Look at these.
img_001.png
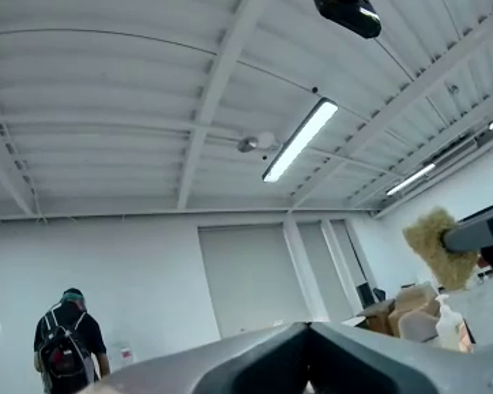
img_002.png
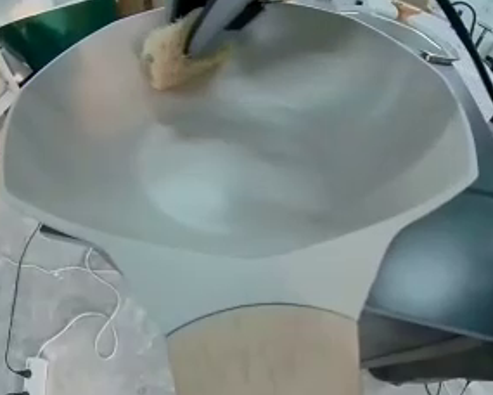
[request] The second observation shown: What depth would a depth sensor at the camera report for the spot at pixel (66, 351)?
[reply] Close to 0.78 m.
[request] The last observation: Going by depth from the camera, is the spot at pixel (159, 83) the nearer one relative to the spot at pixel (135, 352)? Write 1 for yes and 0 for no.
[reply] 1
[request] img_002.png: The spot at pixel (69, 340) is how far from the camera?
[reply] Estimated at 0.80 m.
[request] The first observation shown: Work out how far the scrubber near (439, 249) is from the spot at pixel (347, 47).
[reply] roughly 1.93 m
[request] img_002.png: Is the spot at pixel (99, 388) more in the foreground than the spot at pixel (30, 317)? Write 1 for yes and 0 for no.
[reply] 1
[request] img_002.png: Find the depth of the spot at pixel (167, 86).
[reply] 0.24 m from the camera.
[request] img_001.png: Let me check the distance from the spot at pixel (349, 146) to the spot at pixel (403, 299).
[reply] Roughly 2.55 m in a straight line.
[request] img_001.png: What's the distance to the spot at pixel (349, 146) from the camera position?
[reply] Looks like 2.50 m.
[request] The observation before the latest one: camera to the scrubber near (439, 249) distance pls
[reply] Somewhere near 0.15 m.
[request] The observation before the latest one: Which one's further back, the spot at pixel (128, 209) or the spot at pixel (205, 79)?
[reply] the spot at pixel (128, 209)
